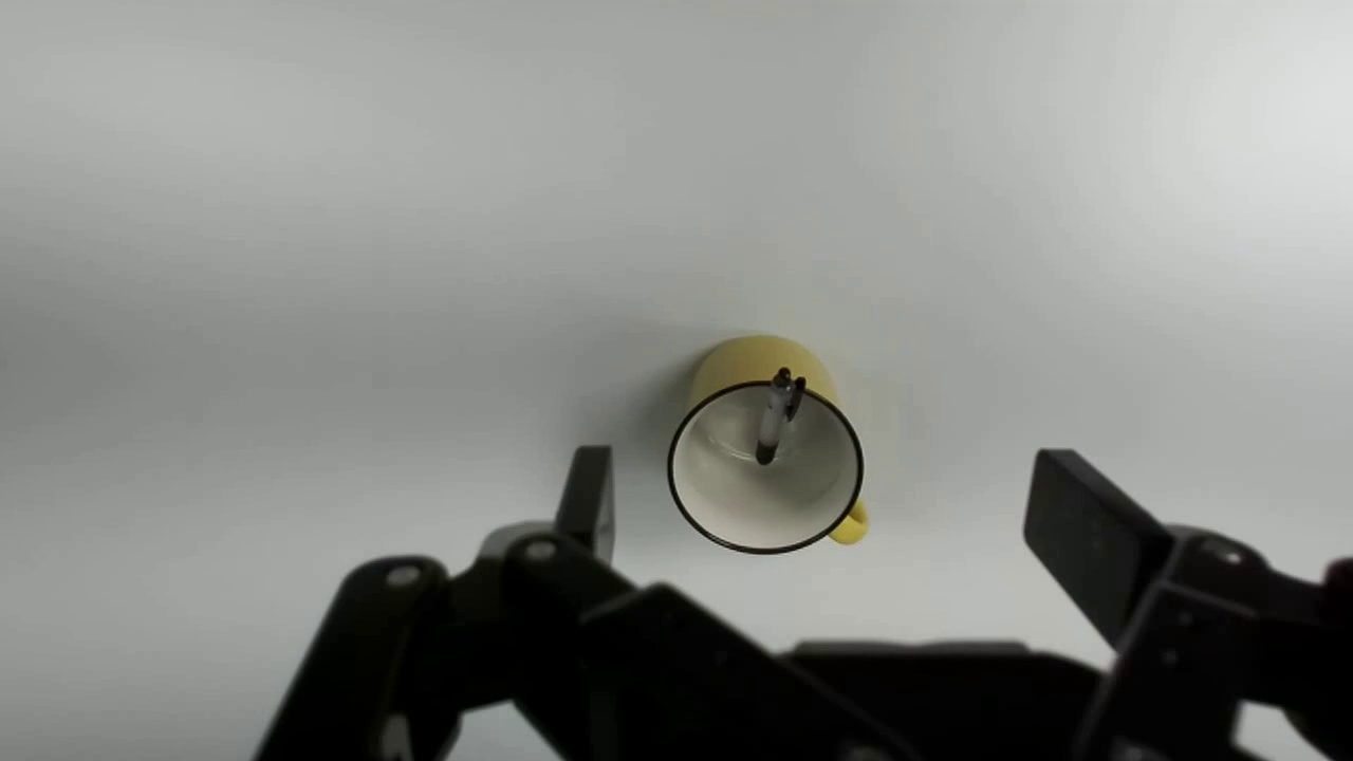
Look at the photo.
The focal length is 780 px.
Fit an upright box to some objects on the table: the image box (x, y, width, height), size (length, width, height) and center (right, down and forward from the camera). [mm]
yellow enamel mug: [667, 335, 202, 219]; [103, 97, 90]; [45, 29, 403] mm

